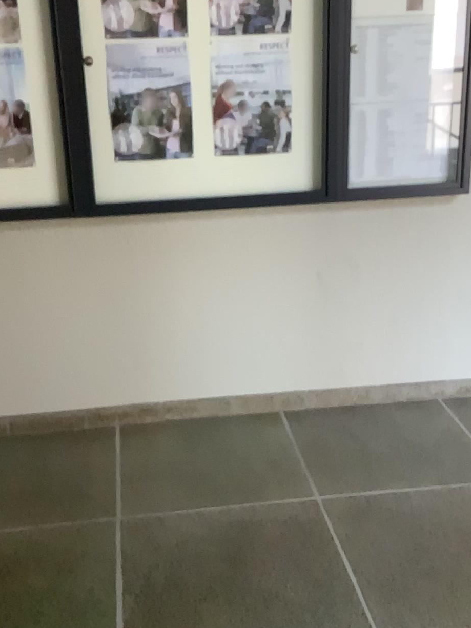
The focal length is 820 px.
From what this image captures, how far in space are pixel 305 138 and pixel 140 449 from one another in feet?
4.38

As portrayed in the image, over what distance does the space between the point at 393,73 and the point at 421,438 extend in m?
1.39

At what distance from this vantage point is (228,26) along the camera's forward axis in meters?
2.92

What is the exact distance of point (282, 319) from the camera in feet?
11.0

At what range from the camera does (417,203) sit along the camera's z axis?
3.27 meters

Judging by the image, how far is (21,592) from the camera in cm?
240

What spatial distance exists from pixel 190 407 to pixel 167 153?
1.04 metres

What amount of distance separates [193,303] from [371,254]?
0.74 m

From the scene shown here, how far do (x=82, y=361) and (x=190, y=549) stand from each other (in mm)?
1017

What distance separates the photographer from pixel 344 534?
263cm

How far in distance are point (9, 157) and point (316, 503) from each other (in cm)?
164

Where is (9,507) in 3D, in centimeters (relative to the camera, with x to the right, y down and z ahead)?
(-76, 65, 280)

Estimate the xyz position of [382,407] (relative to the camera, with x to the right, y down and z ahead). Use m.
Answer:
(0.61, 0.38, 3.43)

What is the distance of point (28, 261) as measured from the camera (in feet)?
10.3

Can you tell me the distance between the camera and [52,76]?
113 inches

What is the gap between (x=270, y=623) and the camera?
2266 mm

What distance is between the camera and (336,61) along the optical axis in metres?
3.01

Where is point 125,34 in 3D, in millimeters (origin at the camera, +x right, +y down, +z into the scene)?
(-393, -993, 2881)
